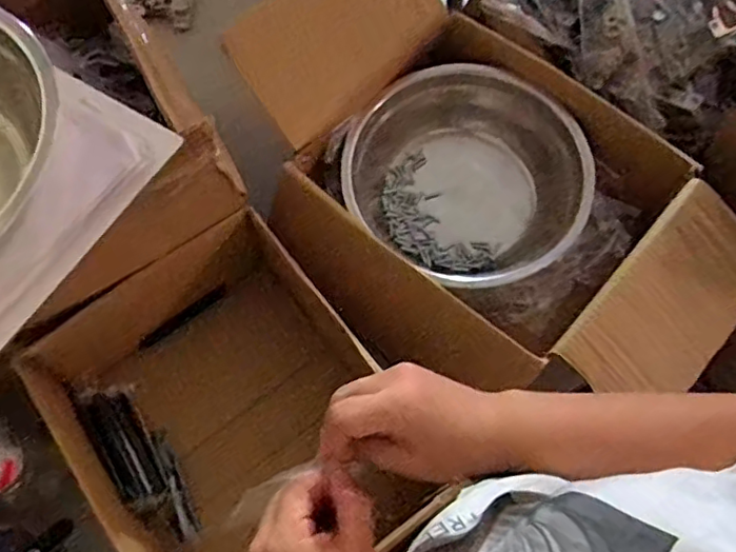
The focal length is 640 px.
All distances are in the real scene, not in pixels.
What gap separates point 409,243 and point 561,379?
233 millimetres

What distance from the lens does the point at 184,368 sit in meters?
0.675

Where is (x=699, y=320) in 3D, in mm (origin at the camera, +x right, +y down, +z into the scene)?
(304, 41, 601)

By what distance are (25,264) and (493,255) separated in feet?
1.531

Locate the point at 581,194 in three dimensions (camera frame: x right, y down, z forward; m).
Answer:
(0.223, -0.086, 0.680)

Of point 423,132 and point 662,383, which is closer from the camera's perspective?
point 662,383

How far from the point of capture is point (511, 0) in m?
0.783

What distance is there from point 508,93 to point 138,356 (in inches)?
19.21

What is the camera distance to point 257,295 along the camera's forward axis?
2.203 ft

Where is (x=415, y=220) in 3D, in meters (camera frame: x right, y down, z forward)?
(0.052, -0.062, 0.718)

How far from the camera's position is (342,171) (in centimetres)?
66.5

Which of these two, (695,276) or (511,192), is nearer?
(695,276)

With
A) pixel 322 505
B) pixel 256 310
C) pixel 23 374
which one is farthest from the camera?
pixel 256 310

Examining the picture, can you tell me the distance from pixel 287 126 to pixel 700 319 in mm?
483

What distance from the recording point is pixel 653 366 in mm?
571

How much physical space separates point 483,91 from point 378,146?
0.431 ft

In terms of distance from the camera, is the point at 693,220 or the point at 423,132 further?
the point at 423,132

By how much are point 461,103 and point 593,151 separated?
0.151 meters

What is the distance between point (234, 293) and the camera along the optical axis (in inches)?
26.37

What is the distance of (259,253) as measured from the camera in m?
0.655

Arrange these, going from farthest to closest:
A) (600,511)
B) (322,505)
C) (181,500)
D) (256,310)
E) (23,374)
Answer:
1. (256,310)
2. (181,500)
3. (23,374)
4. (322,505)
5. (600,511)

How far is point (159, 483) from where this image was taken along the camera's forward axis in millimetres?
580

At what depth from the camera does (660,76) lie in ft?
2.488
